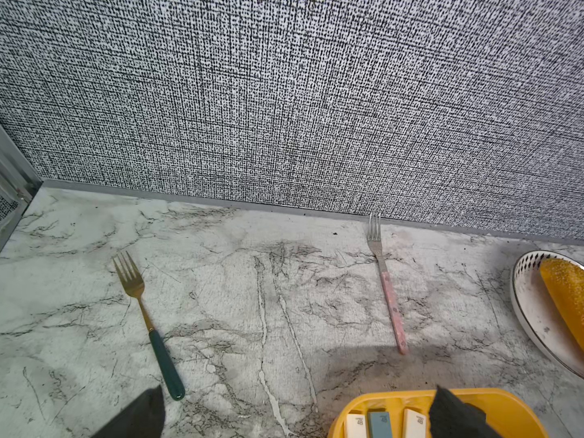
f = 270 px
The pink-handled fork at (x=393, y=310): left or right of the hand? right
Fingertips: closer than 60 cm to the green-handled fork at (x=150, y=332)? yes
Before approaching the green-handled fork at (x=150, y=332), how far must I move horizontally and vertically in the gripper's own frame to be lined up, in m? left 0.169 m; down 0.147 m
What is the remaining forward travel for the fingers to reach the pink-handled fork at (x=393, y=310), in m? approximately 0.251 m
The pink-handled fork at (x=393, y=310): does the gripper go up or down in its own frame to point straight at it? down
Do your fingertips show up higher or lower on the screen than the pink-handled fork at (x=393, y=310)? lower
